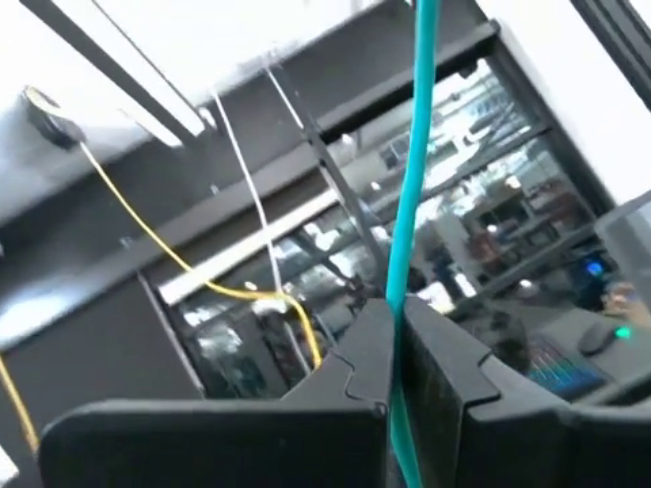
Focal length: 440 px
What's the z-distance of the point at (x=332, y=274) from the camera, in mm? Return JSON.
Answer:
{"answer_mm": 3312}
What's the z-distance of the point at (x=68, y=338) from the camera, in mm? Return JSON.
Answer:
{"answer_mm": 3388}
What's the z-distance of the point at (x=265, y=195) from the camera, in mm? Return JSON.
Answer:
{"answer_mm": 3360}
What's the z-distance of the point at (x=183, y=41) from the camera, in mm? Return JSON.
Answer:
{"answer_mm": 2779}
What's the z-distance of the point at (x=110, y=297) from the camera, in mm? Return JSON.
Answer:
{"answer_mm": 3437}
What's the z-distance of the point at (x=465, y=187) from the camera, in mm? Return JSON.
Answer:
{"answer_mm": 3536}
